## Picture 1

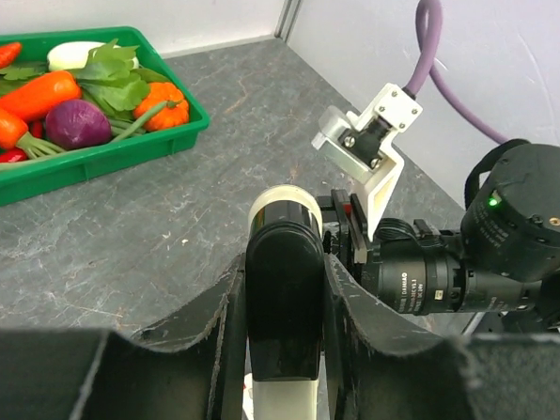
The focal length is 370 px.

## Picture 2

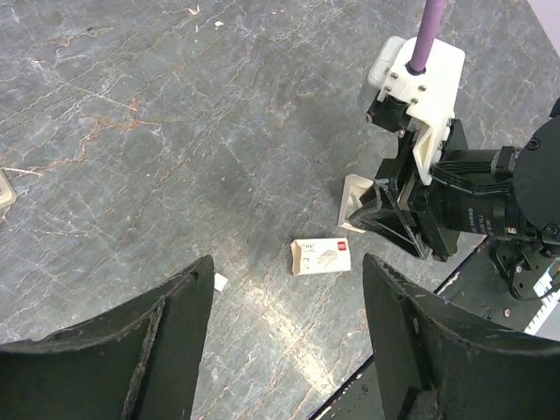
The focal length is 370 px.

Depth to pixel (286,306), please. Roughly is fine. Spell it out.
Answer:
Thirty-three centimetres.
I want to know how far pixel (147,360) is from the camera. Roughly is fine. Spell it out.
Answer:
Eight centimetres.
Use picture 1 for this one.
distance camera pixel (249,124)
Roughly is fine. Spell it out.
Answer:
Sixty-seven centimetres.
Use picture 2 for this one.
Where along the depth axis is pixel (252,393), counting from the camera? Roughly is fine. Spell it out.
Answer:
Thirty-one centimetres.
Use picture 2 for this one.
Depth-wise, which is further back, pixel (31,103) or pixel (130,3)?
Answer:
Pixel (130,3).
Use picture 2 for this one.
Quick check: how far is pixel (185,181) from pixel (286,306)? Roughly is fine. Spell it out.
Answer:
Fourteen centimetres.
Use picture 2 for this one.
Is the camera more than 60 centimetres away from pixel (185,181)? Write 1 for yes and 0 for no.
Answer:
0
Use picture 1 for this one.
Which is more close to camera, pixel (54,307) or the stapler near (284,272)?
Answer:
The stapler near (284,272).
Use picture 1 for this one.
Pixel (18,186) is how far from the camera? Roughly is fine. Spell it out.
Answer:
Forty-four centimetres.
